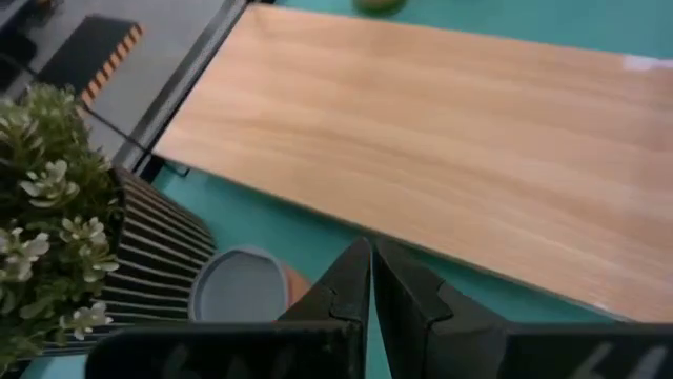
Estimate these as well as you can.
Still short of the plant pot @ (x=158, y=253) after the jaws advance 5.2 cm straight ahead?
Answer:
Yep.
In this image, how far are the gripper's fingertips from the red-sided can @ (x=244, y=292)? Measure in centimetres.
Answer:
13.8 cm.
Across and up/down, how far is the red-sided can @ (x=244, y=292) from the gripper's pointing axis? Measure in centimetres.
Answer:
Left: 7.2 cm, down: 7.9 cm.
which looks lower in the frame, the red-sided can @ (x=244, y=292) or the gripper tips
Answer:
The red-sided can @ (x=244, y=292).
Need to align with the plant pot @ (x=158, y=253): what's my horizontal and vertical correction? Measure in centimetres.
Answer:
Left: 13.3 cm, down: 6.1 cm.
